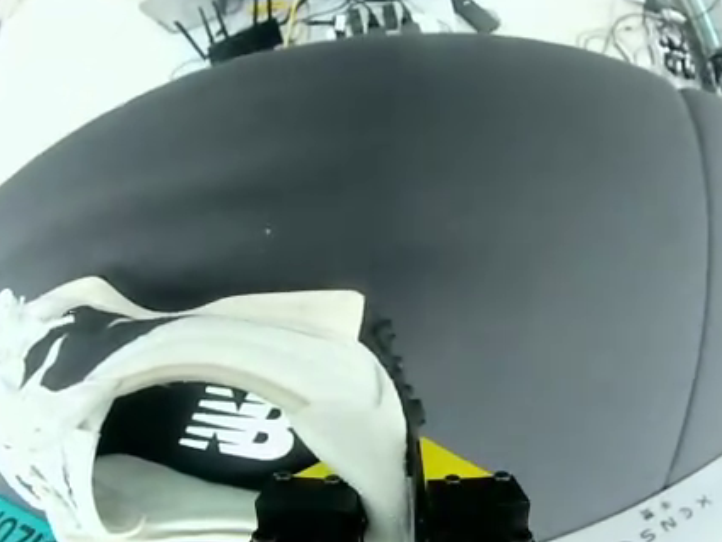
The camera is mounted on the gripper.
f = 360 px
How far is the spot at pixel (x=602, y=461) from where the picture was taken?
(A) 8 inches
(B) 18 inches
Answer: A
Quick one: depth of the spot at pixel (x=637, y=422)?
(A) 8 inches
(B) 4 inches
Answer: A
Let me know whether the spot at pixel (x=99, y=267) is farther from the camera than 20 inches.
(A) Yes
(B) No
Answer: B
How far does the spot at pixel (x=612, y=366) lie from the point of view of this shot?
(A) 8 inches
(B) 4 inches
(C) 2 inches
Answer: A
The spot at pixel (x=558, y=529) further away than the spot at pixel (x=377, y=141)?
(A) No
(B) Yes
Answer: B
